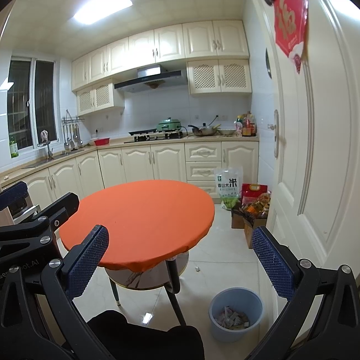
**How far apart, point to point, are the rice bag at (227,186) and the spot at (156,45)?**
1.95 metres.

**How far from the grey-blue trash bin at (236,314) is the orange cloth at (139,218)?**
0.72 metres.

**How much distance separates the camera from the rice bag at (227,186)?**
1.78 metres.

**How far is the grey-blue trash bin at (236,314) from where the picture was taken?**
0.64 metres.

